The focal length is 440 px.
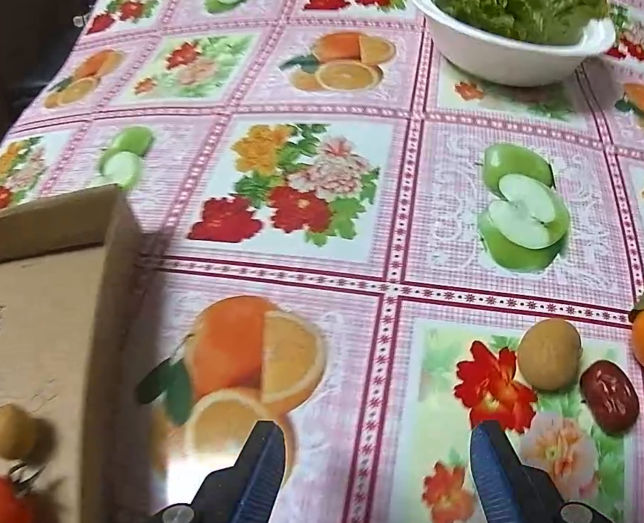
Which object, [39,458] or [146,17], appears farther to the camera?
[146,17]

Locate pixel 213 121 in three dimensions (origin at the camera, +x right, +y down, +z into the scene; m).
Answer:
(-0.073, -0.093, 0.275)

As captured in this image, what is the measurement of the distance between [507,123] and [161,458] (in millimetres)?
257

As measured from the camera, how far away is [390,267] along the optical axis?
0.196m

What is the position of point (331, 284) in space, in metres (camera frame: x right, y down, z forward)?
(0.004, 0.010, 0.195)

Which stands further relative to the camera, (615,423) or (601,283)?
(601,283)

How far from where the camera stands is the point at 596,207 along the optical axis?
0.201 metres

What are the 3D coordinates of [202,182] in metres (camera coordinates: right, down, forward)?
(-0.069, -0.046, 0.244)

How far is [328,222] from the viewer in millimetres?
214

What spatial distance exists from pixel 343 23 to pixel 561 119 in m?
0.190

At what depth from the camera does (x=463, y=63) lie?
0.262 meters

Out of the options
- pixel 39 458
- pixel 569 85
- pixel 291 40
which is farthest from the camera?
pixel 291 40

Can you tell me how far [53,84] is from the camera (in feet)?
1.169

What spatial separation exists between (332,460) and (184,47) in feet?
1.145

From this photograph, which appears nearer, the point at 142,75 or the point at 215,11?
the point at 142,75

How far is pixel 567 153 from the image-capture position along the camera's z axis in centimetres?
22.5

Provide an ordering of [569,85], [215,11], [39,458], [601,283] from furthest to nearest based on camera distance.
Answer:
[215,11] > [569,85] > [601,283] > [39,458]

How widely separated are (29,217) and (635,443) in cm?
31.5

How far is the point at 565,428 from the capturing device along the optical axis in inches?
5.64

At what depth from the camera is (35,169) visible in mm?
284

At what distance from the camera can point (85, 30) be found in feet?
1.262

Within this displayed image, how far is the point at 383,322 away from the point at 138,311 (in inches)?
4.59

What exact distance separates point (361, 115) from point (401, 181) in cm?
6.1
